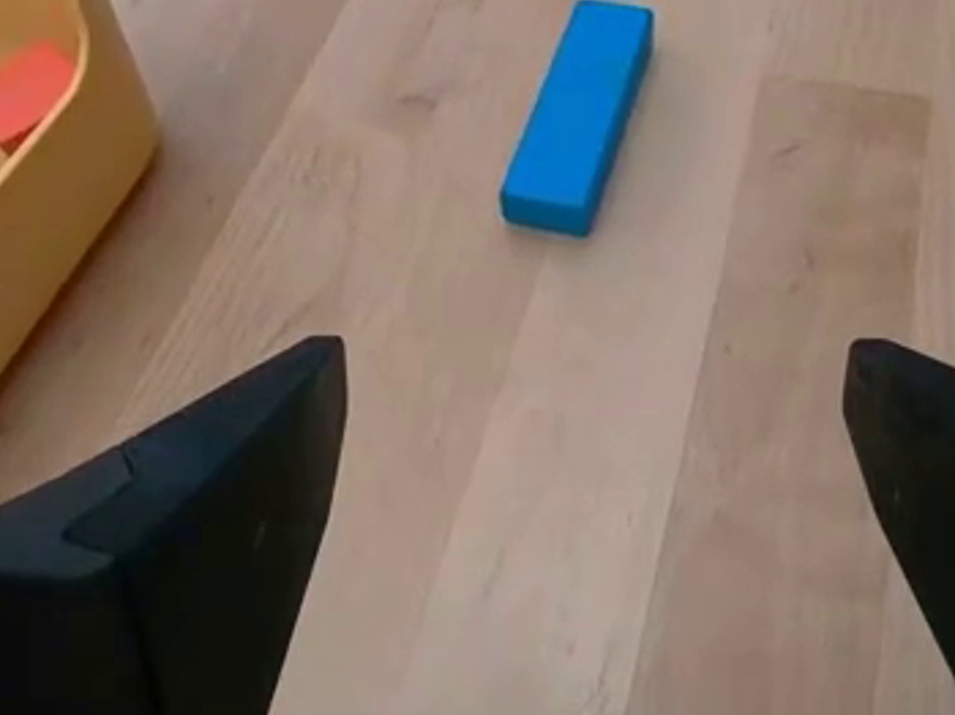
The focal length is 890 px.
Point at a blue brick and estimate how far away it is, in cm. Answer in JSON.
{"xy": [557, 173], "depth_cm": 23.7}
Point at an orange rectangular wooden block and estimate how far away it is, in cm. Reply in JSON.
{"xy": [20, 91], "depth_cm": 25.0}
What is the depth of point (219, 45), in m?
0.300
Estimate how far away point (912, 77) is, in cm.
26.0
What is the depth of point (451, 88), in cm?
27.8
